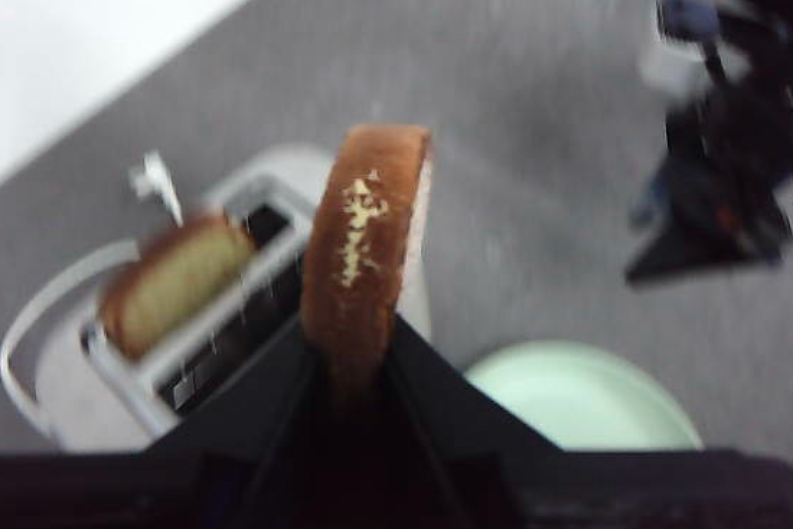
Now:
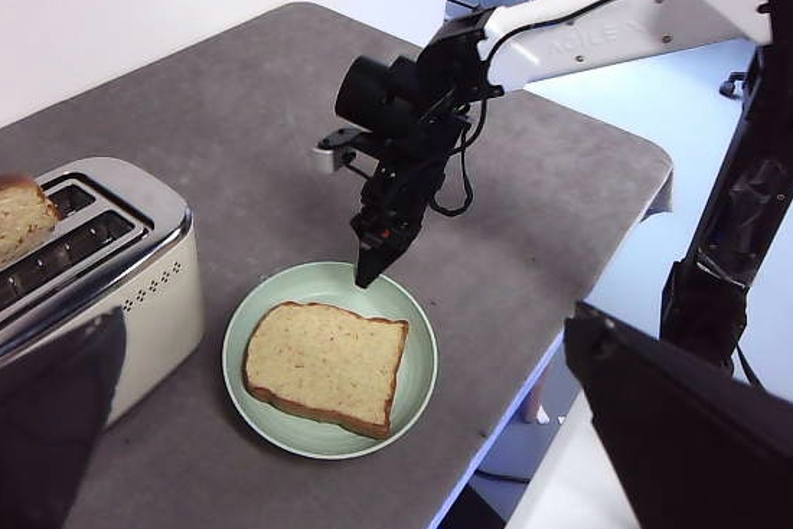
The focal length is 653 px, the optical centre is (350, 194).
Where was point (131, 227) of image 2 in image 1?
hidden
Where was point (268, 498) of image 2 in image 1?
out of view
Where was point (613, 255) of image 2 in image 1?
out of view
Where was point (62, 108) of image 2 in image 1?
[226, 26]
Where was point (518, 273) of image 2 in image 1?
out of view
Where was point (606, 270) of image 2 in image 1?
out of view
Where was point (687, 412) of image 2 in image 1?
on the gripper
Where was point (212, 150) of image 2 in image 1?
[404, 66]
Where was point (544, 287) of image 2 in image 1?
out of view
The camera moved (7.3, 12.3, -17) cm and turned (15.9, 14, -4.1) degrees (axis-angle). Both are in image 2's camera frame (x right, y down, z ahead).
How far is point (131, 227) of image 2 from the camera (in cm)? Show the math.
Match in image 1: hidden, so can't triangulate
Depth by eye ≈ 55.0 cm
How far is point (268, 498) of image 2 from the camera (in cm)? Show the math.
Match in image 1: out of view, so can't triangulate
Depth by eye ≈ 56.5 cm
